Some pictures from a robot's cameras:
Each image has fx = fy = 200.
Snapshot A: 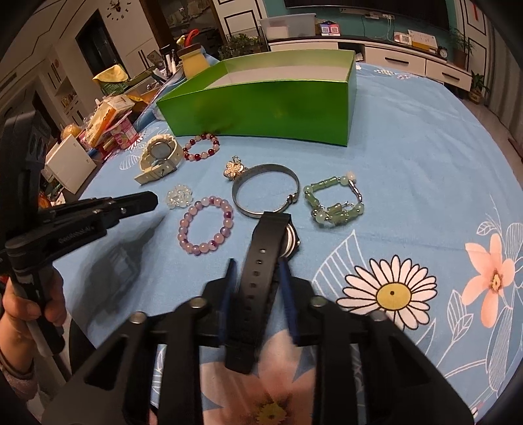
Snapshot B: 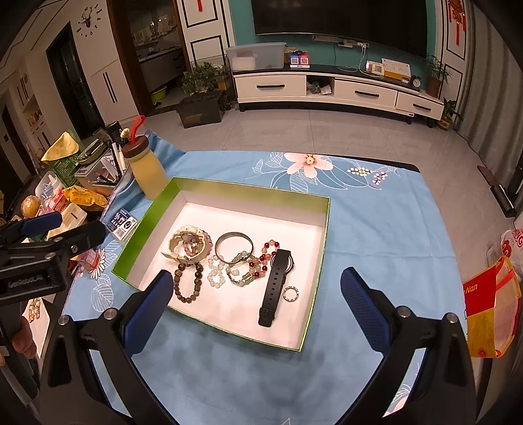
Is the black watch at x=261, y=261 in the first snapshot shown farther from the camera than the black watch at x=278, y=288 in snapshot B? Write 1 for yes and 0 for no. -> 0
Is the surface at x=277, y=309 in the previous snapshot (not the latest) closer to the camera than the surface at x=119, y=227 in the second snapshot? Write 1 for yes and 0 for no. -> 1
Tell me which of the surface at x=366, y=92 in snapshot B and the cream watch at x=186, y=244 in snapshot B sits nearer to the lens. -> cream watch at x=186, y=244 in snapshot B
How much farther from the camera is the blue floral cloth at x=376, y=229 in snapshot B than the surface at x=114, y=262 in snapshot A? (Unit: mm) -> 133
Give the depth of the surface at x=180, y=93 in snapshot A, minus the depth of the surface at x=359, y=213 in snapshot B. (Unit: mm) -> -51
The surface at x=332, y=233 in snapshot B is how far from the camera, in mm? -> 318
